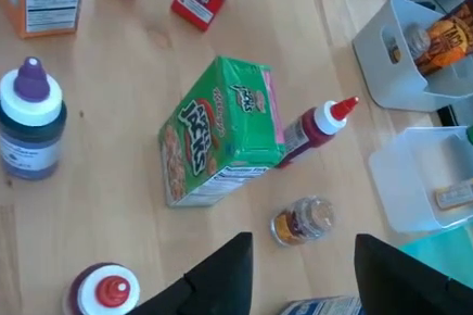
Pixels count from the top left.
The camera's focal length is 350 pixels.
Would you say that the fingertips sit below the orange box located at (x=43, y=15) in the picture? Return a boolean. True
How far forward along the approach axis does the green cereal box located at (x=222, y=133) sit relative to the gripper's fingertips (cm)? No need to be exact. 13
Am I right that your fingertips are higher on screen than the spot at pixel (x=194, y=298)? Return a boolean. True
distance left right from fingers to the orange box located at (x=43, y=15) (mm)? left: 187
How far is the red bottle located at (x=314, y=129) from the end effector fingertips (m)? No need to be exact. 0.22
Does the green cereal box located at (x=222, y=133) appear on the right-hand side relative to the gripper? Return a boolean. False
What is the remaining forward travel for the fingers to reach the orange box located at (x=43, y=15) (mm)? 199
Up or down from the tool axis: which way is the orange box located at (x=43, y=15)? up
